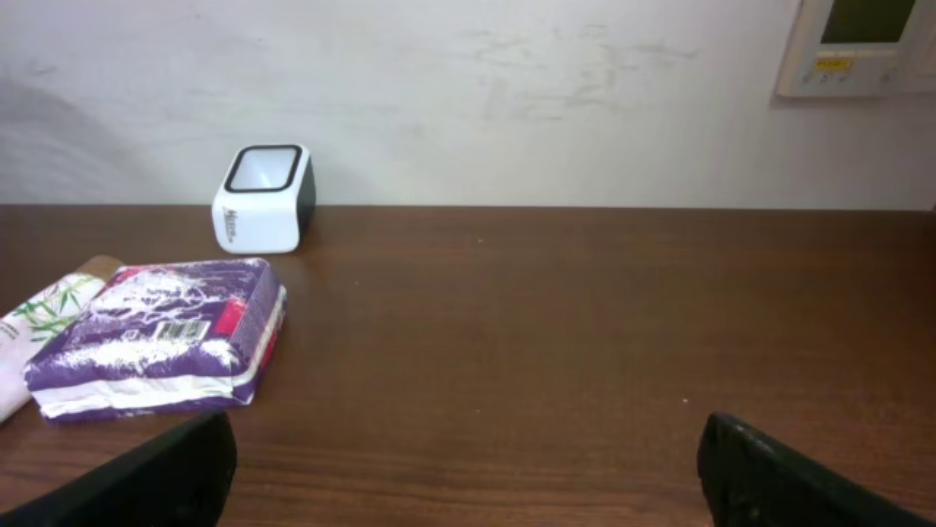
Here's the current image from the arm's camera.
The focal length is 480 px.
[request] Do you need to move left to be aligned with the purple pack? Return a boolean.
[reply] True
[request] Report the distance the purple pack lies ahead of the fingertips along the gripper's heading.
[reply] 0.18 m.
